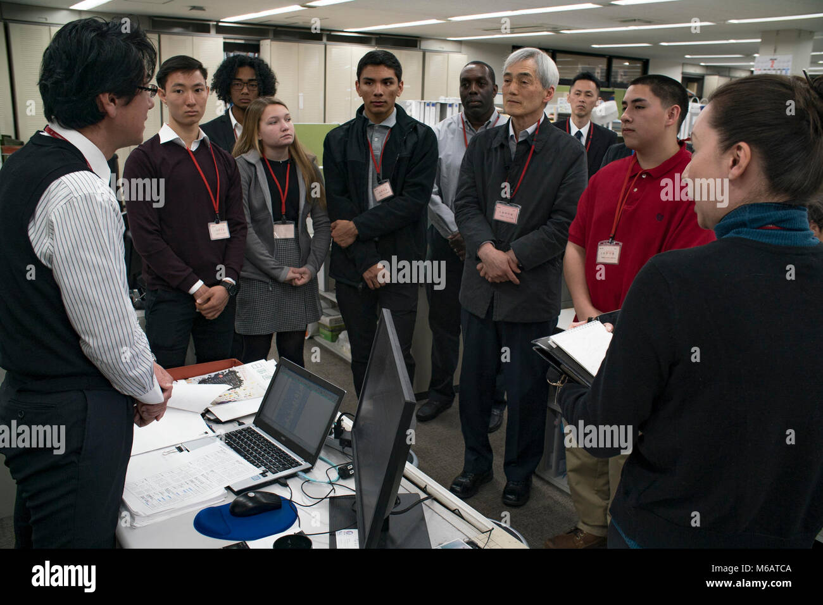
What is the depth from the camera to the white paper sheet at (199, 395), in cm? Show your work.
Edges: (173, 385), (229, 389)
Real span across the view ≈ 16.5 cm
Apparent span = sqrt((229 - 173)^2 + (389 - 385)^2) = 56 px
Focal length ≈ 610 px
Depth = focal length * real span / apparent span = 610 * 16.5 / 56 = 179.7 cm
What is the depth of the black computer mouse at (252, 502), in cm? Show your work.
Edges: (229, 509), (281, 497)
Real span across the view ≈ 11.3 cm
Apparent span = sqrt((281 - 229)^2 + (509 - 497)^2) = 53 px
Depth = focal length * real span / apparent span = 610 * 11.3 / 53 = 130.1 cm
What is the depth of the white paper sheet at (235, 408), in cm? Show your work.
Edges: (209, 415), (260, 405)
Real span across the view ≈ 15.1 cm
Apparent span = sqrt((260 - 209)^2 + (415 - 405)^2) = 52 px
Depth = focal length * real span / apparent span = 610 * 15.1 / 52 = 177.1 cm
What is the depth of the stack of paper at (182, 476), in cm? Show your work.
Edges: (126, 509), (257, 468)
Real span across the view ≈ 32.0 cm
Apparent span = sqrt((257 - 126)^2 + (509 - 468)^2) = 137 px
Depth = focal length * real span / apparent span = 610 * 32.0 / 137 = 142.5 cm
